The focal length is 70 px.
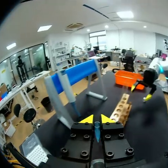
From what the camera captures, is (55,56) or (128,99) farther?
(55,56)

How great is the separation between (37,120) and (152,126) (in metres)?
1.779

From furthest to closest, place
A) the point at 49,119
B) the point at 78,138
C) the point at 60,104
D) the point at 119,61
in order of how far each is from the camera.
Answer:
the point at 119,61, the point at 49,119, the point at 60,104, the point at 78,138

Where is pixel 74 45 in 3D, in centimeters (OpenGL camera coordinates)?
(-41.4, 144.9, -255.6)

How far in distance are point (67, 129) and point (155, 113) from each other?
0.526m

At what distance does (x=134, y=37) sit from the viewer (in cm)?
332.2

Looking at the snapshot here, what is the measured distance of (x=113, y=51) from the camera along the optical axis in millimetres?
3913

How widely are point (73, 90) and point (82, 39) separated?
16.431 feet

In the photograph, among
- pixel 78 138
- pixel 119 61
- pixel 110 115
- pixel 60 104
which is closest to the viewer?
pixel 78 138

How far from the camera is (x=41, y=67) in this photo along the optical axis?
509.0cm

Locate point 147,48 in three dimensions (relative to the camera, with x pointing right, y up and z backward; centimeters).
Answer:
(394.2, 240.8, -305.0)

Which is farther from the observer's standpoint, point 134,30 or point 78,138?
point 134,30

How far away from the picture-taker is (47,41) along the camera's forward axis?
405.0 cm

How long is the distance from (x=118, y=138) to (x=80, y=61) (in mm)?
5020

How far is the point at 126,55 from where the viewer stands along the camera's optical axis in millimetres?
2478

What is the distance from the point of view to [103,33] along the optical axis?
4750 mm

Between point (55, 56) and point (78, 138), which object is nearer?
point (78, 138)

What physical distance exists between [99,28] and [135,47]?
2.798 metres

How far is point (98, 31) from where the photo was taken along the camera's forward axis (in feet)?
15.873

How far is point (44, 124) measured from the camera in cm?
36.0

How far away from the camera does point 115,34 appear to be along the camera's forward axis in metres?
4.101

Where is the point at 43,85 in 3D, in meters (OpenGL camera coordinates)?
(-1.812, -0.046, -2.931)

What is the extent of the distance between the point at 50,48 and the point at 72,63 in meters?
1.957
